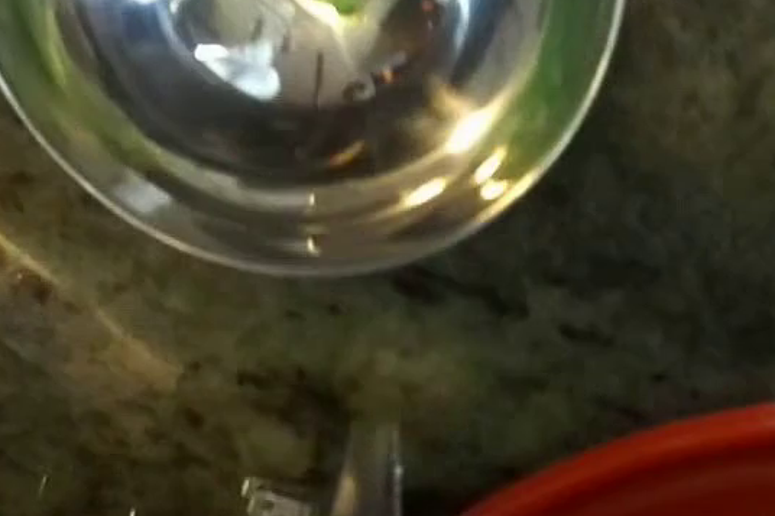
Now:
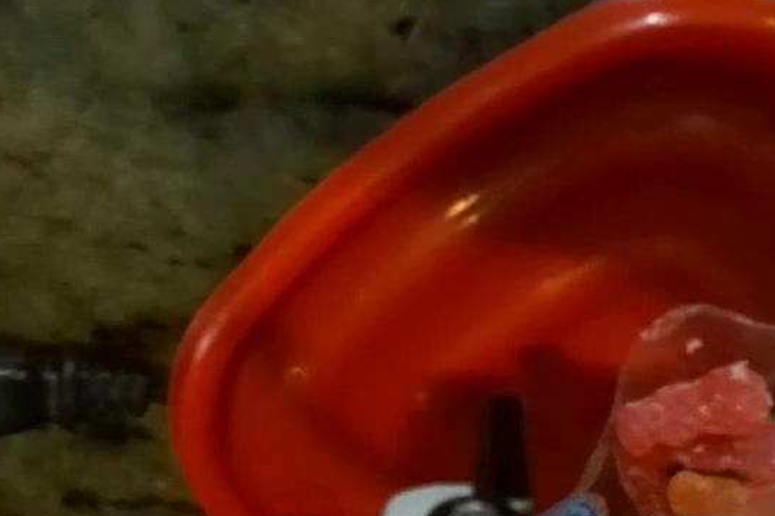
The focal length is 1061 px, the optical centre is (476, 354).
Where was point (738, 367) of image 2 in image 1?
out of view
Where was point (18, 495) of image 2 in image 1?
out of view
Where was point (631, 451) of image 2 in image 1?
out of view
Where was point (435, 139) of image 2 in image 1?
[663, 450]
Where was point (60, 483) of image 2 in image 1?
out of view
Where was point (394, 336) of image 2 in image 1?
out of view
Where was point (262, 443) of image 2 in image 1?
out of view
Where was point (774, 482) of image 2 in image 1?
out of view
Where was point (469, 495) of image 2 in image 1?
on the gripper
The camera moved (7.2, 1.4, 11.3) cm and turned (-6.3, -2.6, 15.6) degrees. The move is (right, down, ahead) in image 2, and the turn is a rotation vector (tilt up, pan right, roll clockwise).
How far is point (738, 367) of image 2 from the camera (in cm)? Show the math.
Match in image 1: out of view, so can't triangulate
Depth by eye ≈ 20.4 cm
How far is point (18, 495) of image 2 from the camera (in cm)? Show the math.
Match in image 1: out of view, so can't triangulate
Depth by eye ≈ 22.8 cm
